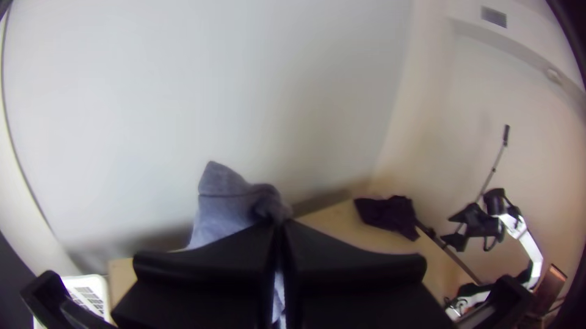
- What depth would a depth sensor at the camera report for the spot at pixel [144, 197]? Measure in cm. A rough figure will do. Answer in JSON.
- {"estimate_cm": 65}
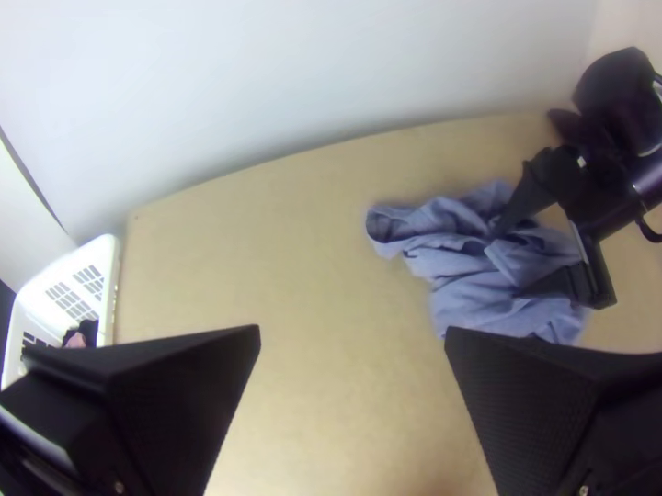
- What depth would a depth sensor at the camera report for the spot at pixel [205, 90]? Measure in cm. A rough figure will do. Answer in JSON.
- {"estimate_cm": 61}
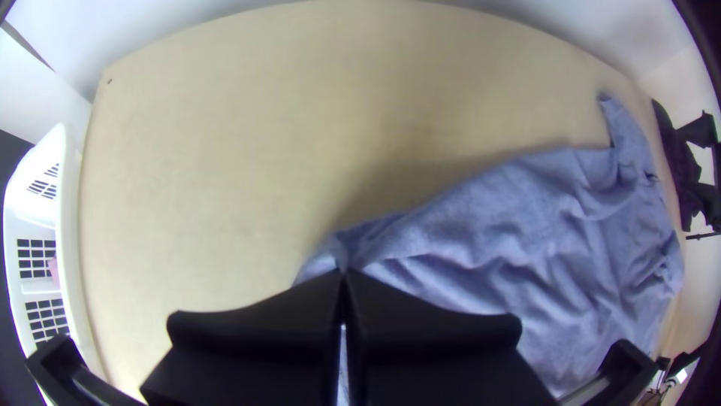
- What depth would a depth sensor at the camera report for the spot at pixel [324, 105]? Measure in cm. A rough figure will do. Answer in JSON.
- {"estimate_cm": 16}
